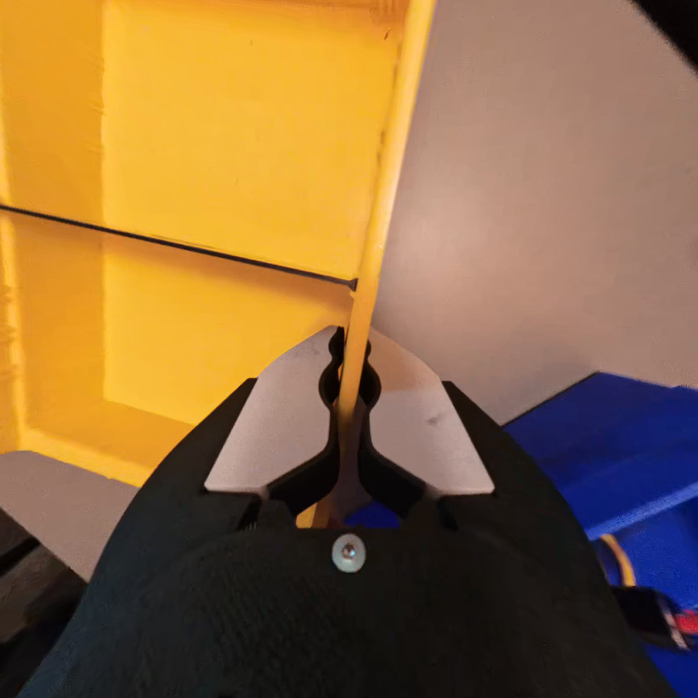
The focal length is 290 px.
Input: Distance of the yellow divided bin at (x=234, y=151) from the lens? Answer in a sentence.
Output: The estimated depth of the yellow divided bin at (x=234, y=151) from the camera is 16.9 cm.
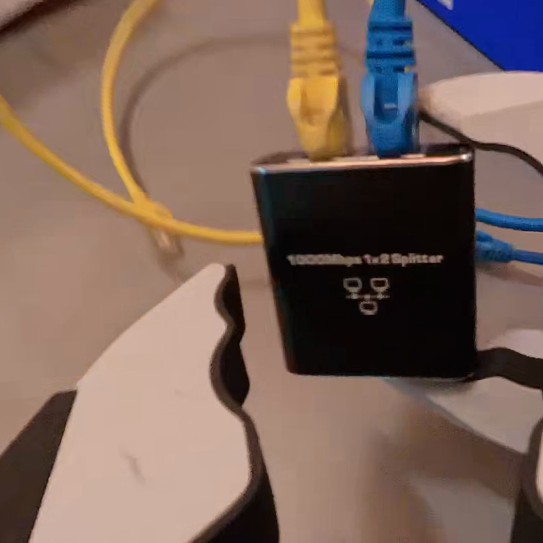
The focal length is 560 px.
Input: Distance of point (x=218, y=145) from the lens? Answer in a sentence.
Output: The estimated depth of point (x=218, y=145) from the camera is 34.8 cm.
